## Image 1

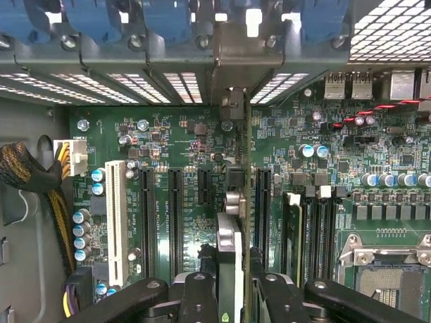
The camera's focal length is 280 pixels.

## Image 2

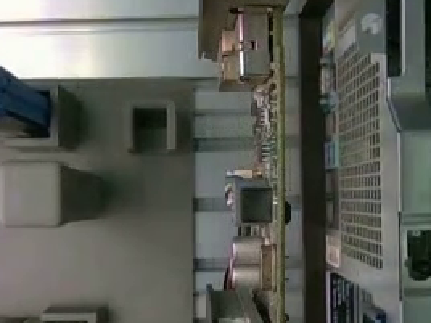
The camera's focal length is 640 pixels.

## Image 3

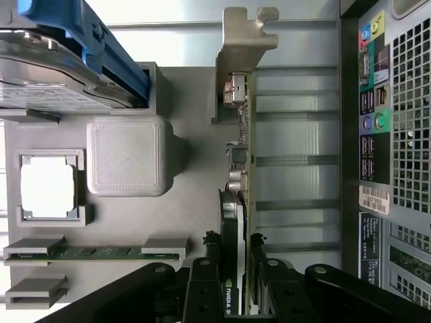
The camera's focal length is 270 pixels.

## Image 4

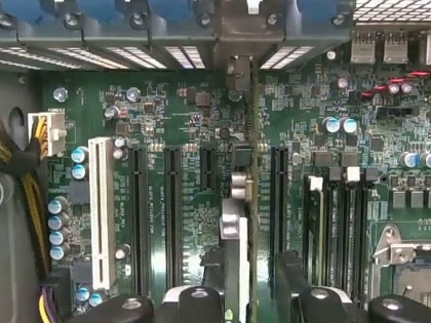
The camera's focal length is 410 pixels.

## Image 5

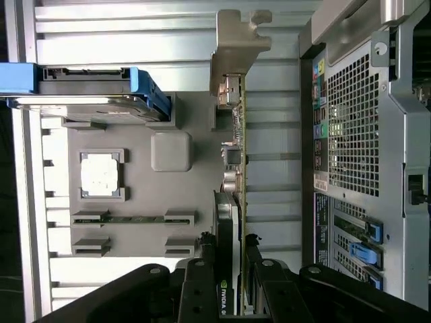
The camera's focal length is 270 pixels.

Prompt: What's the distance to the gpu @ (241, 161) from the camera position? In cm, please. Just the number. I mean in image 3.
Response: 14.7

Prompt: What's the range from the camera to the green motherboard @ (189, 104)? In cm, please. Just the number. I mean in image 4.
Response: 23.3

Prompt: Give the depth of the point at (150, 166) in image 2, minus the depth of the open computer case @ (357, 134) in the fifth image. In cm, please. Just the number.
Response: 19.3

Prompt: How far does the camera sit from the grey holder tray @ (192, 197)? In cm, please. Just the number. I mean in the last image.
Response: 33.4

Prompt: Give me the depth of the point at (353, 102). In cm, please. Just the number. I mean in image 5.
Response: 22.8

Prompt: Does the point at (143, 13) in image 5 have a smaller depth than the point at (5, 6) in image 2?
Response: Yes

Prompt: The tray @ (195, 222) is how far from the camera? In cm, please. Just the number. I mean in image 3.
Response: 23.3

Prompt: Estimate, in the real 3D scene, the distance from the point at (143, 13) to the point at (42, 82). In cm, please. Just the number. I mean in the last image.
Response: 20.1

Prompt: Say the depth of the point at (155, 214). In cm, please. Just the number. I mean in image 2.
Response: 41.4

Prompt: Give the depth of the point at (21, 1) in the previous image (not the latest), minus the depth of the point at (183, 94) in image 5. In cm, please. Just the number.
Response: -21.8

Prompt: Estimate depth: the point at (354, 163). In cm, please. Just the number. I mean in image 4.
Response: 23.2

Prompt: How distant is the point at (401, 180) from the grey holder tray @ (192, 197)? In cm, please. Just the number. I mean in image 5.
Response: 22.4

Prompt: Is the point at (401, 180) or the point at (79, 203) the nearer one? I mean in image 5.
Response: point at (401, 180)

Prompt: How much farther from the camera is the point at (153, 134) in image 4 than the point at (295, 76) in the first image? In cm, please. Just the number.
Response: 13.2

